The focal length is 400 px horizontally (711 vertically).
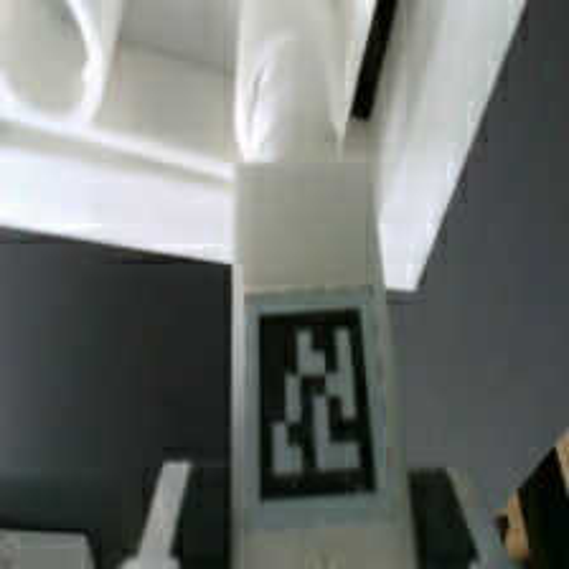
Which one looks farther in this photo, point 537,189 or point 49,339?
point 49,339

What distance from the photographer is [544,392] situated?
0.245 metres

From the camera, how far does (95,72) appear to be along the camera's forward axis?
0.108 m

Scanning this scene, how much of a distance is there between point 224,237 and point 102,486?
0.206m

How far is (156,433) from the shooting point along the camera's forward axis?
253 mm

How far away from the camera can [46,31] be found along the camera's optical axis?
0.120m

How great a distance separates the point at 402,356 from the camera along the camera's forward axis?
0.223 m

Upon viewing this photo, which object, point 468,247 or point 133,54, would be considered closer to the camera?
point 133,54

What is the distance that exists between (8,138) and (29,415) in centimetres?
15.8

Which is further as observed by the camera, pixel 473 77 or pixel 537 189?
pixel 537 189

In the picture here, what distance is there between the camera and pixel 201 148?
0.129 m

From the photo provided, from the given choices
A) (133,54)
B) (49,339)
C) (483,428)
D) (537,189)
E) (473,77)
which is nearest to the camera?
(473,77)

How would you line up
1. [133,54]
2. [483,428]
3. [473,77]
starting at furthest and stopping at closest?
[483,428] → [133,54] → [473,77]

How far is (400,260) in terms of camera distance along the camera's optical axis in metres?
0.146

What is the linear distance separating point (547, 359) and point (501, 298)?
5.1 centimetres

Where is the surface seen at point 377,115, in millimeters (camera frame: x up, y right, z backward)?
(33, 31, -141)

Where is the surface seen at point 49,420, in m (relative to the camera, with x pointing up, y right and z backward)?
(-0.048, -0.144, -0.243)

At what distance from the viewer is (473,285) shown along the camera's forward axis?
19.8 centimetres

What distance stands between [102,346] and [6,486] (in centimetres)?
13.8

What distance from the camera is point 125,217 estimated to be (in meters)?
0.131

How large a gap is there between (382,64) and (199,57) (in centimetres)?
6.3

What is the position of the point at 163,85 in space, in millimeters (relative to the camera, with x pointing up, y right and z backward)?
(36, -41, -132)

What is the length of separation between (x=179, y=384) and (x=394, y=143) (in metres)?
0.151
